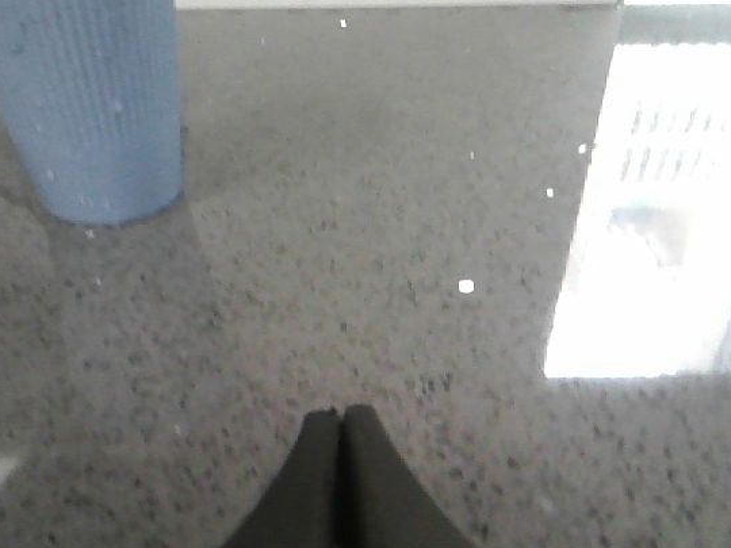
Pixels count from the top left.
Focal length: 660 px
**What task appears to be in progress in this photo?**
Possibly approaching an object to grasp it

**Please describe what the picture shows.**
The picture shows a speckled grey surface with a blue, cup-like object at the upper left, a bright reflection on the right and dark gripper fingers at the bottom edge.

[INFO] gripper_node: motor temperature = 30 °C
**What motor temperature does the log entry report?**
30 °C

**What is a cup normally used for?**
Holding drinks

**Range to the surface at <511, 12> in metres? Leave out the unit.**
0.52

